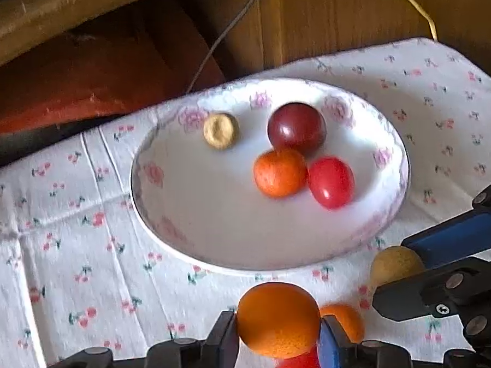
Prompt: What horizontal direction, left or right, takes the red tomato seen at 331,183 to the white floral plate seen at 188,226 in this picture?
Response: Left.

Prompt: In the picture, would the dark plum be moved right or left to get to the tan fruit seen at 220,129?
Response: Left.

Prompt: Consider the white cherry-print cloth seen at 30,243. Is the dark plum to its right or its left in the image?
Response: Right.

Prompt: The tan fruit seen at 220,129 wider than 0.06 m? True or false?
Response: False.

Prompt: Answer down or up: on screen, which way is the white floral plate seen at 188,226 from the tan fruit seen at 220,129?
Response: Down.

